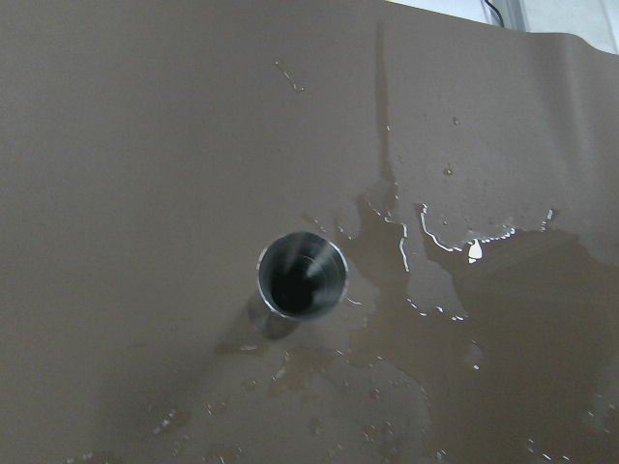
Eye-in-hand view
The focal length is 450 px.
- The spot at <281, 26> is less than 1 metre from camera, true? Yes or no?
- yes
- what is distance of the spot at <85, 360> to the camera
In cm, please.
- Close to 29.7 centimetres.
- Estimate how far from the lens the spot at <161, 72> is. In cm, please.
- Looks like 38.2 centimetres.
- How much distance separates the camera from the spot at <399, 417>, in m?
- It's roughly 0.327 metres from the lens.
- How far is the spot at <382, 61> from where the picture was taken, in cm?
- The spot at <382, 61> sits about 43.6 centimetres away.
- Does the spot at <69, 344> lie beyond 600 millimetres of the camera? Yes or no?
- no
